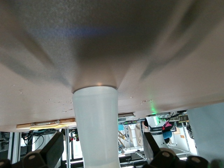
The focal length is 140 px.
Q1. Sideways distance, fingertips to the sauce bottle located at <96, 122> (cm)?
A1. Left by 1.1 centimeters.

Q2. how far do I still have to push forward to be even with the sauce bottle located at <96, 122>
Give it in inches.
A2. 0.7 inches.

